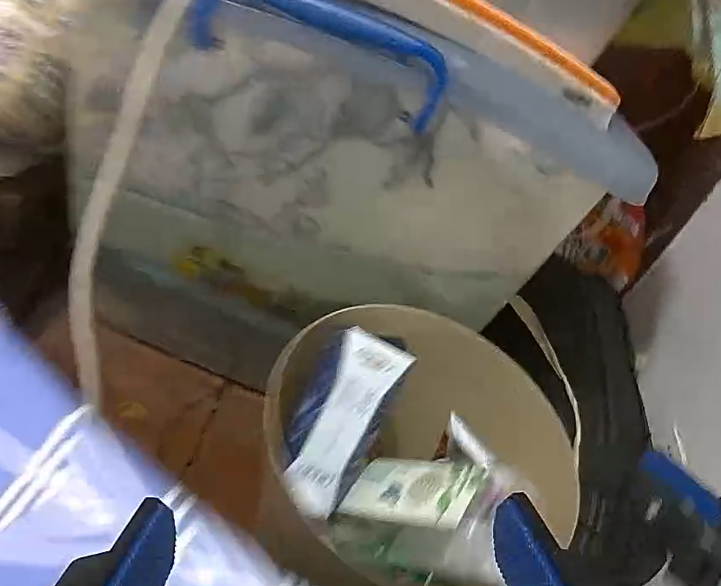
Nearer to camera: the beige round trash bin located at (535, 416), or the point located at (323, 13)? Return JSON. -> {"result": "point located at (323, 13)"}
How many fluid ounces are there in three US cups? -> 24 fluid ounces
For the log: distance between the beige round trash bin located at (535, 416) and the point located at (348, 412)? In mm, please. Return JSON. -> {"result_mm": 142}
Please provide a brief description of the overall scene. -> The photo shows a cluttered indoor floor area with a round beige bin holding discarded packaging. Behind the bin stands a large translucent plastic storage container with a blue handle, and dark gripper fingers appear at the bottom edge. Parts of the image are blurred.
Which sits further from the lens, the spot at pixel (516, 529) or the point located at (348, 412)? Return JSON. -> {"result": "point located at (348, 412)"}
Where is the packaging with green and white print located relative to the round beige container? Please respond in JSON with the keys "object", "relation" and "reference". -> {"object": "green and white packaging", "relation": "in", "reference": "round beige container"}
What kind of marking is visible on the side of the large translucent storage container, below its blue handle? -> Dark grey, irregular branching marks
